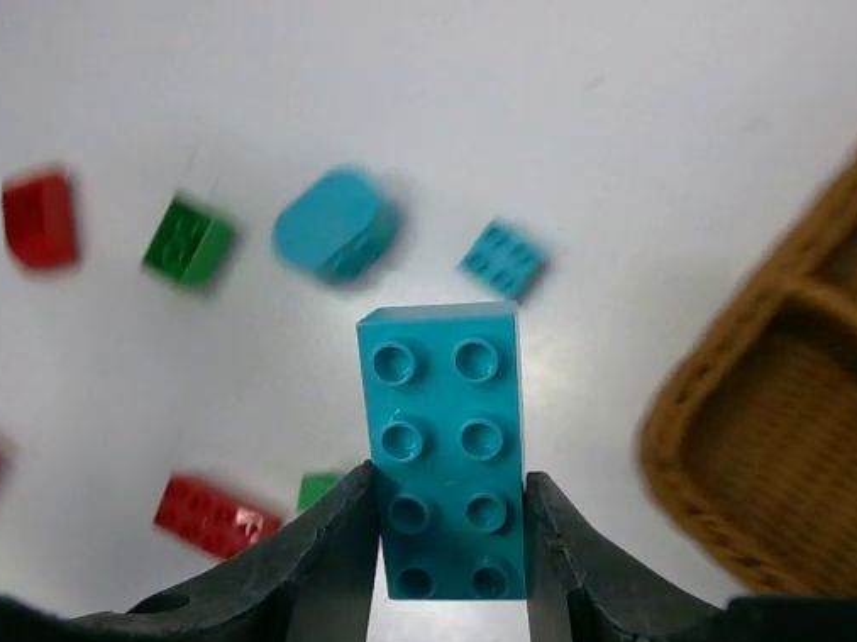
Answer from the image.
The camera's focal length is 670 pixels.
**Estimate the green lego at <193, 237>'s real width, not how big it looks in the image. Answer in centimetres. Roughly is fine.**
4cm or so.

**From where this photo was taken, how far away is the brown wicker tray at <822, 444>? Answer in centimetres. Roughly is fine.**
29cm, roughly.

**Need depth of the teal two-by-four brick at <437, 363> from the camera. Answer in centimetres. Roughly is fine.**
The depth is 13cm.

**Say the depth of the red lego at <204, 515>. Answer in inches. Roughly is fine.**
Depth: 14in.

